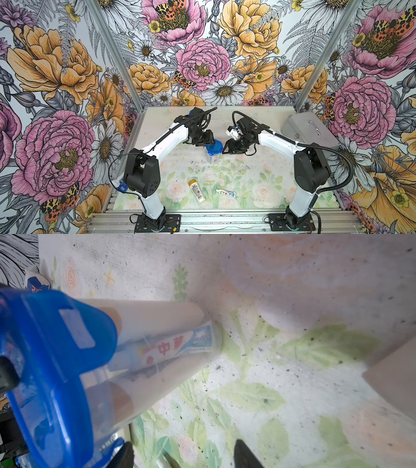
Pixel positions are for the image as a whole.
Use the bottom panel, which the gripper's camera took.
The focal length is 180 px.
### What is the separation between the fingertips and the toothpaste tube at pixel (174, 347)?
5.8 cm.

